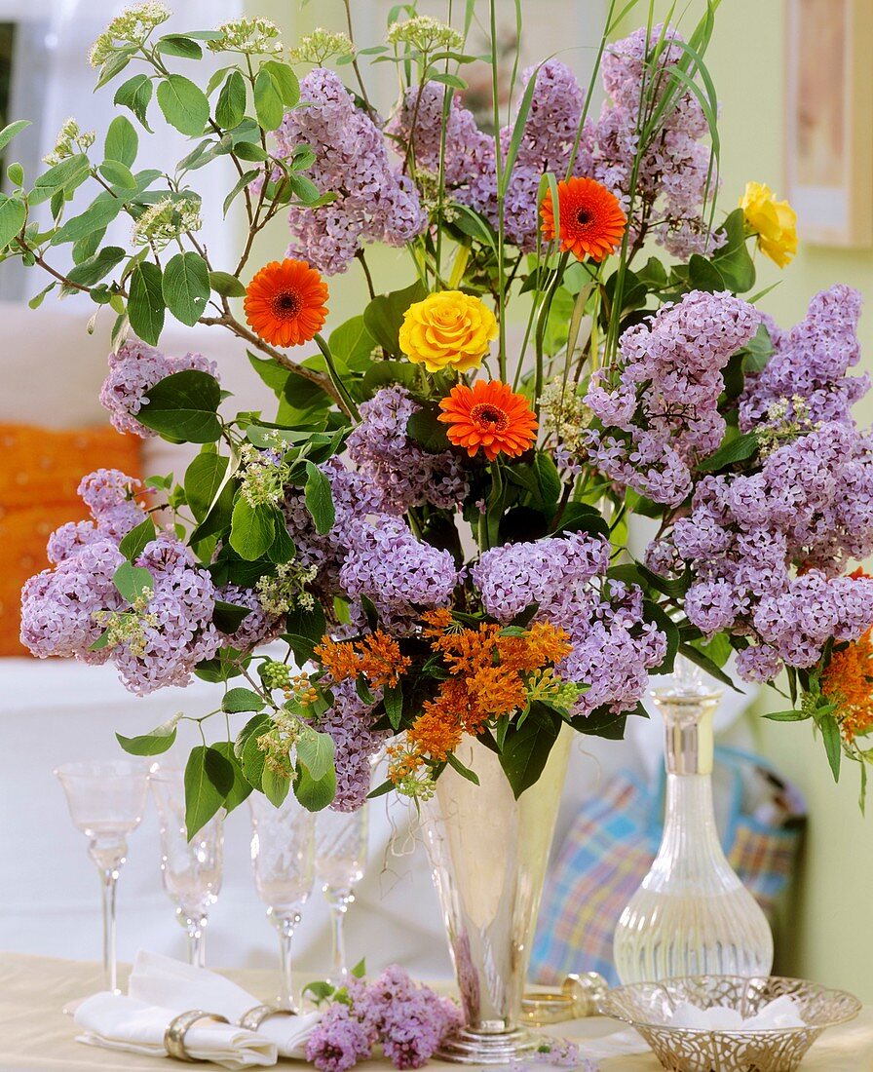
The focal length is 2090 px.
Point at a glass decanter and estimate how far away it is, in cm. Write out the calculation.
Position in the image: (690, 863)
Edge pixels: (687, 661), (693, 973)
Size in the image = sqrt((693 - 687)^2 + (973 - 661)^2) = 312 px
Actual size: about 28.1 cm
Distance = focal length * actual size / size in the image = 2090 * 28.1 / 312 = 188.2 cm
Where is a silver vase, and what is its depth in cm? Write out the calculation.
Position in the image: (493, 893)
Edge pixels: (483, 1063), (496, 758)
Size in the image = sqrt((496 - 483)^2 + (1063 - 758)^2) = 305 px
Actual size: about 26.2 cm
Distance = focal length * actual size / size in the image = 2090 * 26.2 / 305 = 179.5 cm
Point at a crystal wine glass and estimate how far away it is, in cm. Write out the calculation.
Position in the image: (106, 829)
Edge pixels: (104, 763), (112, 990)
Size in the image = sqrt((112 - 104)^2 + (990 - 763)^2) = 227 px
Actual size: about 21.0 cm
Distance = focal length * actual size / size in the image = 2090 * 21.0 / 227 = 193.3 cm
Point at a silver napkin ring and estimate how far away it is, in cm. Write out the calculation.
Position in the image: (182, 1031)
Edge pixels: (168, 1054), (206, 1012)
Size in the image = sqrt((206 - 168)^2 + (1054 - 1012)^2) = 57 px
Actual size: about 5.0 cm
Distance = focal length * actual size / size in the image = 2090 * 5.0 / 57 = 183.3 cm
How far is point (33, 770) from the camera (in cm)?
285.1
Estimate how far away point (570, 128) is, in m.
1.77
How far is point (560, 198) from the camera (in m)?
1.64
